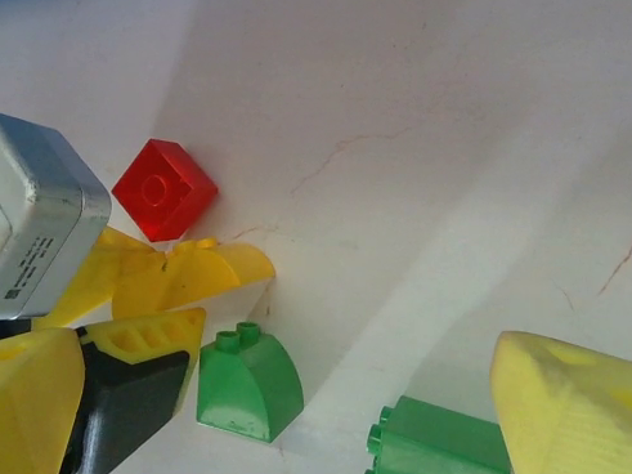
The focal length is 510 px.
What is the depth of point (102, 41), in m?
0.257
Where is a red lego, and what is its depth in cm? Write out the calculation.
Location: (164, 189)
Endpoints: (133, 161), (193, 221)
Apparent size = sqrt((193 - 133)^2 + (221 - 161)^2) = 85 px
Real size ≈ 3.6 cm
Distance = focal length * real size / apparent size = 510 * 3.6 / 85 = 21.6 cm
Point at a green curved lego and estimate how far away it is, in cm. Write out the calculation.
Location: (250, 392)
Endpoints: (248, 437), (254, 323)
Apparent size = sqrt((254 - 248)^2 + (437 - 323)^2) = 114 px
Real size ≈ 4.2 cm
Distance = focal length * real size / apparent size = 510 * 4.2 / 114 = 18.8 cm
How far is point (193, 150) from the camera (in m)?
0.232
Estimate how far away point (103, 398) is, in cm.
14.8
